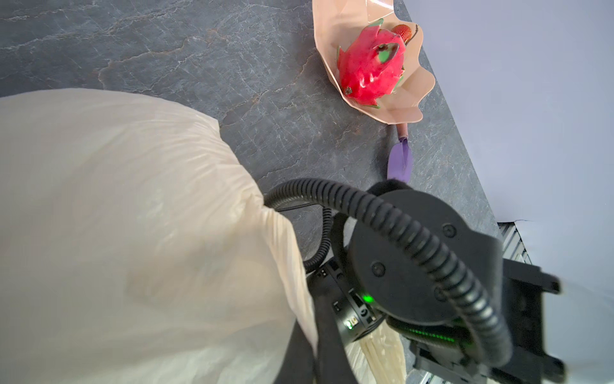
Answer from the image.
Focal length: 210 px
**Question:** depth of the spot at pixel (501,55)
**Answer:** Roughly 451 mm.

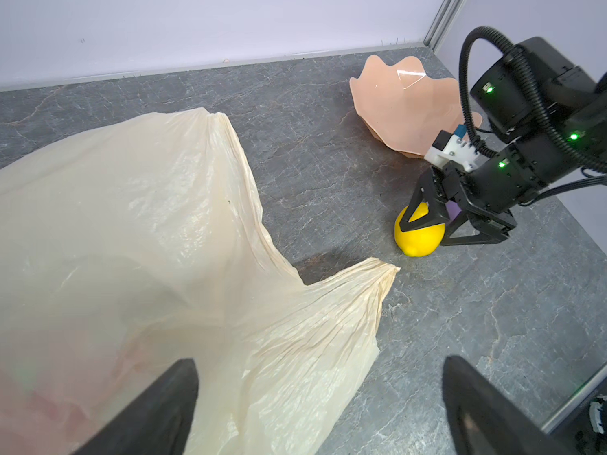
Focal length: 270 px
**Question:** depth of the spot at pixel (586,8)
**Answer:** Roughly 462 mm.

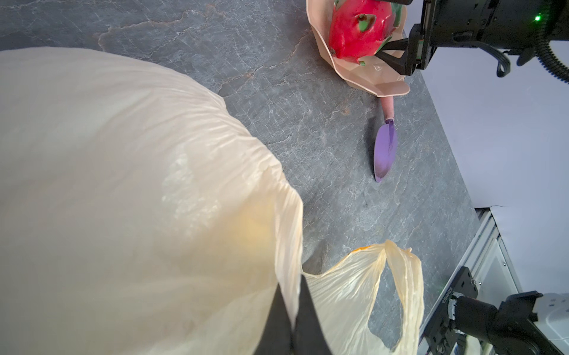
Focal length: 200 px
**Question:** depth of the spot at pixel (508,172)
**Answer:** Roughly 496 mm.

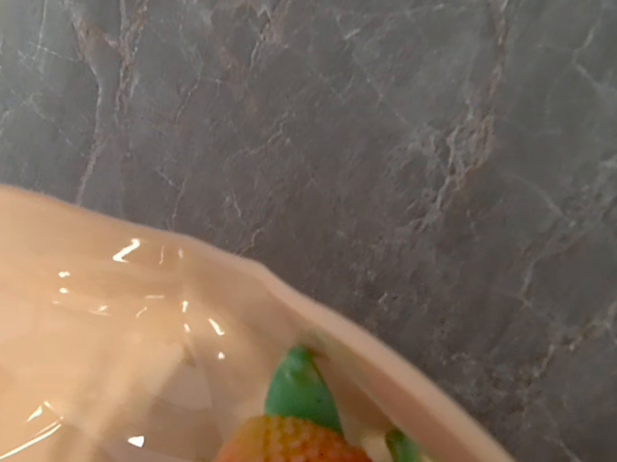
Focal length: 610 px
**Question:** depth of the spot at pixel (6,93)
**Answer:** Roughly 226 mm.

